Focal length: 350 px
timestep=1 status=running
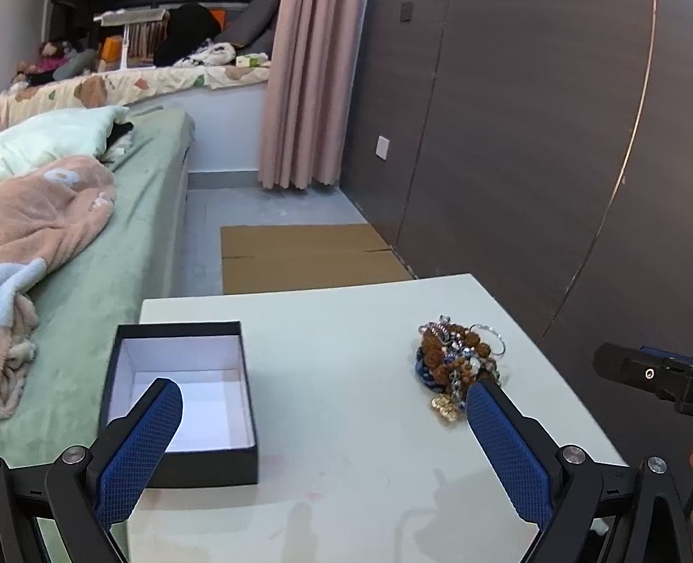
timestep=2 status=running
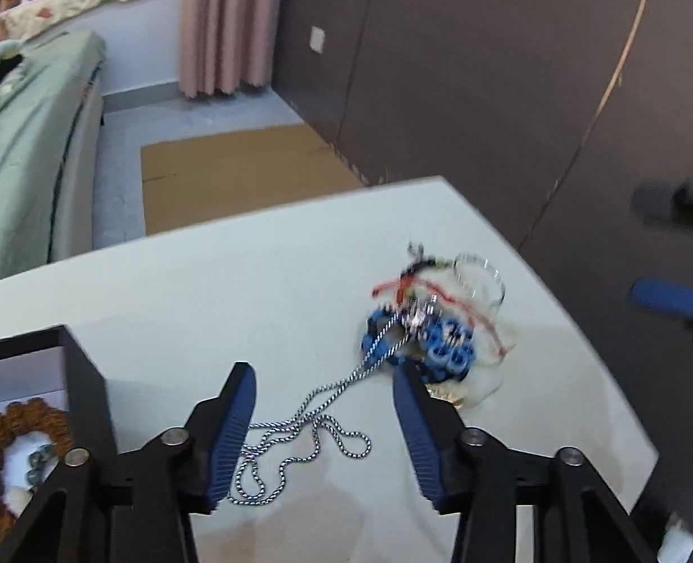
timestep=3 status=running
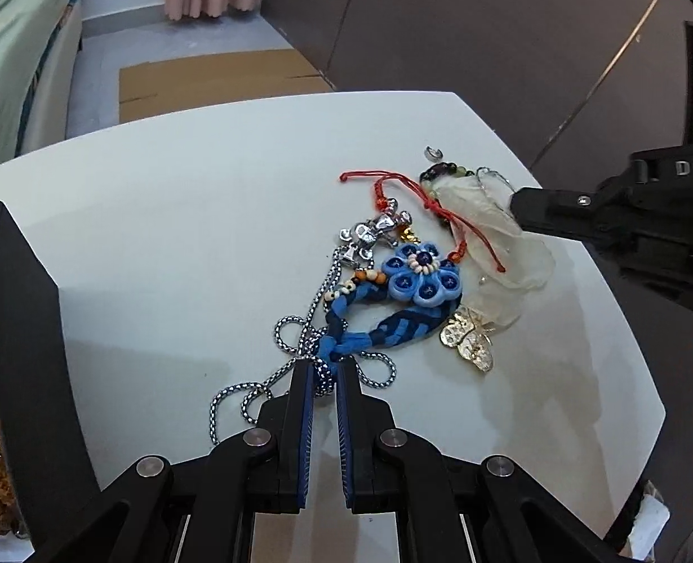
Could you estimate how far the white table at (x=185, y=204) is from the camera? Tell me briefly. 6.0 inches or so.
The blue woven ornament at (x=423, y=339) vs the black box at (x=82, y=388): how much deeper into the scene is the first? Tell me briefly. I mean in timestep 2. Around 3.4 inches deeper.
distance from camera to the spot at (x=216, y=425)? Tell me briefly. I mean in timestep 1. It's roughly 9.5 inches from the lens.
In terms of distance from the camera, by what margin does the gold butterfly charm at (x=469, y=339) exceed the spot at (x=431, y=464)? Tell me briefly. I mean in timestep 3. 3.7 inches behind.
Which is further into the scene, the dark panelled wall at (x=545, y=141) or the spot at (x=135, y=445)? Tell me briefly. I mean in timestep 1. Looks like the dark panelled wall at (x=545, y=141).
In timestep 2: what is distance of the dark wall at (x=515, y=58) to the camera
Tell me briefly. Looks like 20.1 inches.
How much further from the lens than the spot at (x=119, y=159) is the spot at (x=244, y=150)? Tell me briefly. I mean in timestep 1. I'd say 37.3 inches.
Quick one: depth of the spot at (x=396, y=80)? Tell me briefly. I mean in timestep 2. The camera is 31.9 inches from the spot at (x=396, y=80).
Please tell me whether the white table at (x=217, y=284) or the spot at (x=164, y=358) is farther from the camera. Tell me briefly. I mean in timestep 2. The white table at (x=217, y=284).
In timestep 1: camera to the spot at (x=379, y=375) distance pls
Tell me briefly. 12.5 inches from the camera.
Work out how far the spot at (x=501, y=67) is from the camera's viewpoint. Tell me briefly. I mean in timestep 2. Roughly 21.5 inches.
